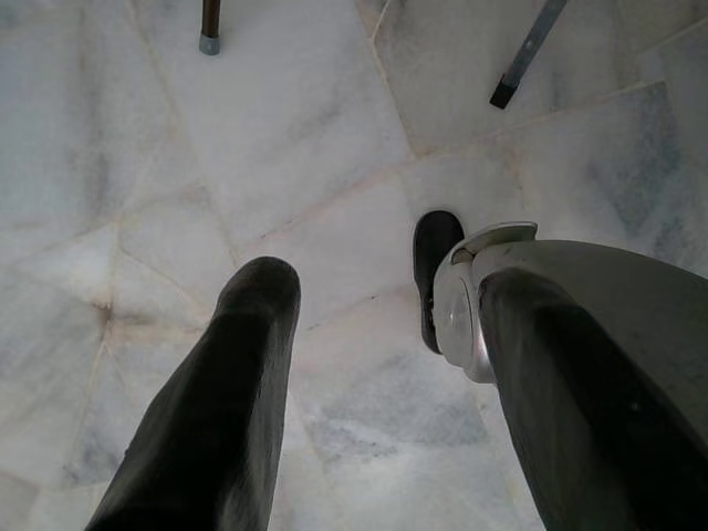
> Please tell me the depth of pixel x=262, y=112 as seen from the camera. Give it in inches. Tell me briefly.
Around 23.9 inches.
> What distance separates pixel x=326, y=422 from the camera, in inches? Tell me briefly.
It's roughly 25.6 inches from the lens.
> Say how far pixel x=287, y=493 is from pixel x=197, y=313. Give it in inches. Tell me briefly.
My estimate is 11.8 inches.
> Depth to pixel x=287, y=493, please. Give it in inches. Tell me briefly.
It's roughly 26.2 inches from the lens.
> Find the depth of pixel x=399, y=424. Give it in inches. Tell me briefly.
About 25.3 inches from the camera.
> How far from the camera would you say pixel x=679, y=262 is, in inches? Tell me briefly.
I'd say 23.6 inches.
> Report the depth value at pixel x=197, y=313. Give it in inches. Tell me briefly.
Maybe 25.4 inches.
